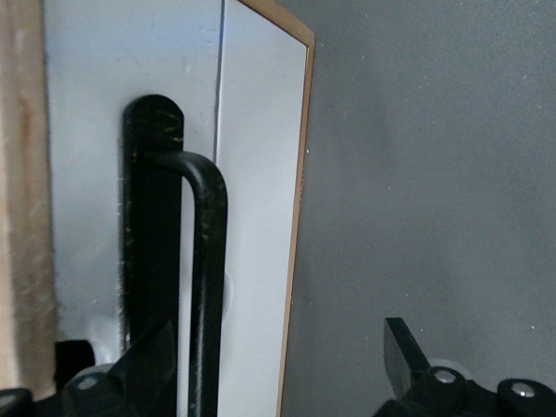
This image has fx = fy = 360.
| side shift to align with the handle at 201,286 | left by 3 cm |
| Hand cam up/down from the gripper's centerline for the handle at 201,286 | up |
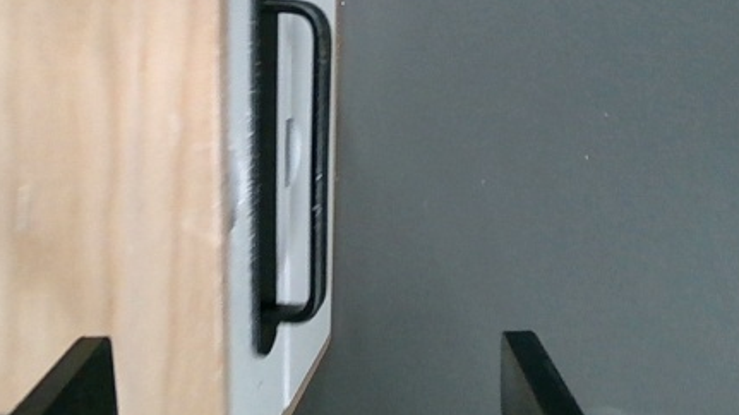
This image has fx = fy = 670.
| Hand cam up/down from the gripper's centerline for the handle at 321,163 | up |
